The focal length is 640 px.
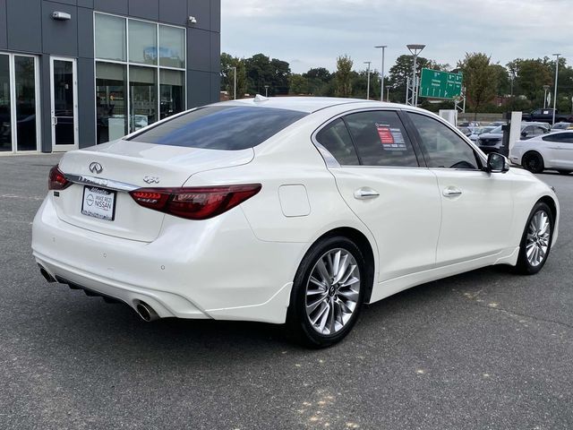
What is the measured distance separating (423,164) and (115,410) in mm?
2802

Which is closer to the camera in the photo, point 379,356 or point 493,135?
point 379,356

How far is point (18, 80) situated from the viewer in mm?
18547

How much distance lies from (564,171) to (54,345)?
19954 mm

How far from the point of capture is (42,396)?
3.31 m

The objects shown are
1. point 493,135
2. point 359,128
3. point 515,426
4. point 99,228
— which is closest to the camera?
point 515,426

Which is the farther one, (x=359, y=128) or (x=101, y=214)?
(x=359, y=128)

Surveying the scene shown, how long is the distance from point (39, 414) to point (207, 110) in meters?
2.54

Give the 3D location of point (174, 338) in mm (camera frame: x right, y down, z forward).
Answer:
(-730, 799, 4184)

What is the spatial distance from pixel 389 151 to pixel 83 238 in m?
2.16

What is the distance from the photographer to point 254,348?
13.3 ft

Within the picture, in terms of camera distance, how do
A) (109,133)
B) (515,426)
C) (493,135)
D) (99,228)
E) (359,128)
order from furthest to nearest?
(493,135), (109,133), (359,128), (99,228), (515,426)

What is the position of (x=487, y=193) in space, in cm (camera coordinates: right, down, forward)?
(165, -18, 529)

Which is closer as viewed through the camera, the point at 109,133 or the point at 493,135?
the point at 109,133

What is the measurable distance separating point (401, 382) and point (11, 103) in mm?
17559

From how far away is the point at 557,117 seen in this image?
6619 cm

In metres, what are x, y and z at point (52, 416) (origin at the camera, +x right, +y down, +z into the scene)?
(-1.13, 0.97, 3.11)

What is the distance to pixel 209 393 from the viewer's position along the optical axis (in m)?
3.40

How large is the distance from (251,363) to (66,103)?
17838 millimetres

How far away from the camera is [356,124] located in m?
4.45

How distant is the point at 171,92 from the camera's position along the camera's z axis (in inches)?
907

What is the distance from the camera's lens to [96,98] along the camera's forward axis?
20.6 metres

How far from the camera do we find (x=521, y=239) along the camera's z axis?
232 inches
